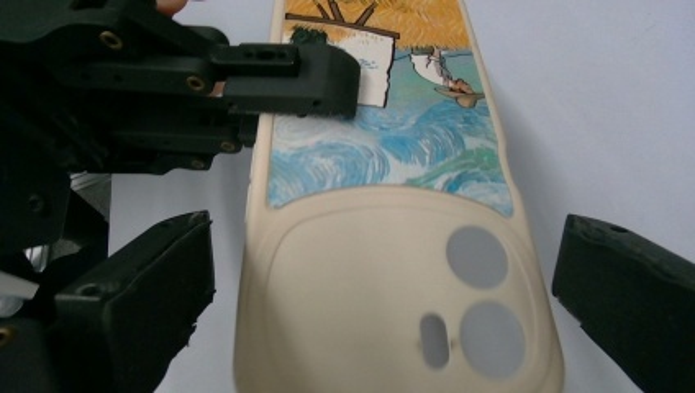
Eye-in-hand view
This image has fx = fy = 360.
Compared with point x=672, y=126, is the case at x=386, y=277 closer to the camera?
yes
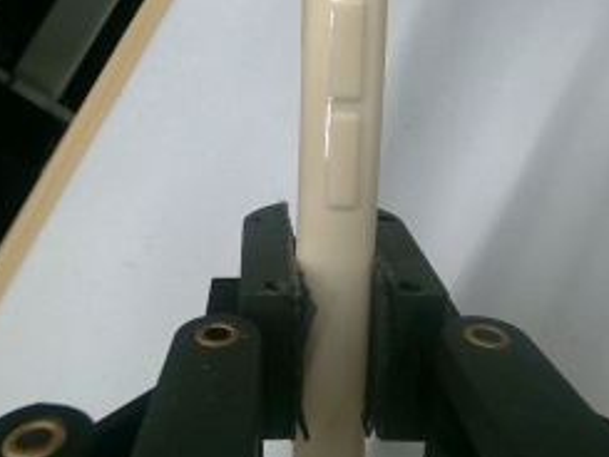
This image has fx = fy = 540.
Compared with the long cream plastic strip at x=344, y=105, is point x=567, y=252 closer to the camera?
no
